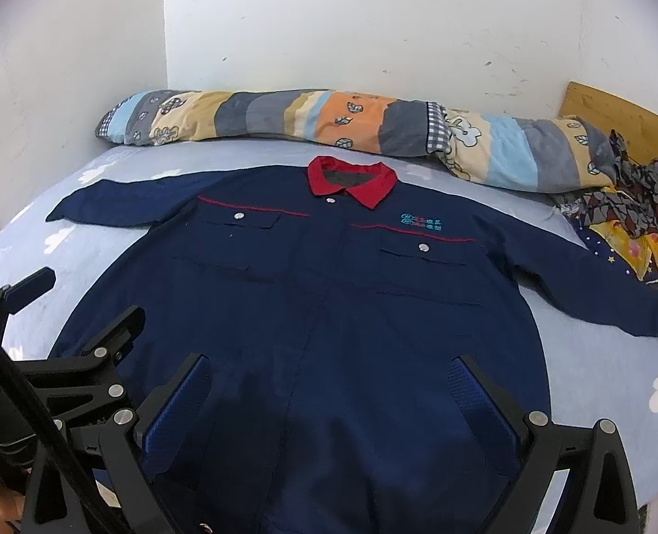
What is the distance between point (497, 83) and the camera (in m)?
0.889

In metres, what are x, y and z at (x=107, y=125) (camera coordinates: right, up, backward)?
(-0.866, 0.560, -0.773)

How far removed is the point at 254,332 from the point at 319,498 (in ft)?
0.556

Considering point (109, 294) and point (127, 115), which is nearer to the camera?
point (109, 294)

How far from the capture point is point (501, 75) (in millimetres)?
858

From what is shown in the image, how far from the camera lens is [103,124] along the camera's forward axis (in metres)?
0.775

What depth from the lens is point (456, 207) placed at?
485 mm

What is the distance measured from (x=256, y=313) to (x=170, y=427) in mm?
226

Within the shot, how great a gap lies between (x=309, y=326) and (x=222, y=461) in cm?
15.7

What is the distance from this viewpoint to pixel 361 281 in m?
0.340

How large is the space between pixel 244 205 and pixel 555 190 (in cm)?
70.8

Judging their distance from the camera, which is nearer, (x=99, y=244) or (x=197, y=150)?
(x=99, y=244)

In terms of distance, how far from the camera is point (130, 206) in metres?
0.475

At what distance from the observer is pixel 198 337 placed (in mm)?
267

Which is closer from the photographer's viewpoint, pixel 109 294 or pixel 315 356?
pixel 315 356

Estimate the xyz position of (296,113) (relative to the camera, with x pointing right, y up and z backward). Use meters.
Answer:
(-0.086, 0.411, -0.689)

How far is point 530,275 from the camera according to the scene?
36.1cm

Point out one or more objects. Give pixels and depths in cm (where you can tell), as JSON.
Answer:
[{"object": "large navy work jacket", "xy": [326, 306], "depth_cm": 30.7}, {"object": "wooden headboard", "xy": [653, 138]}, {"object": "red collar", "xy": [352, 180], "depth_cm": 55.4}]
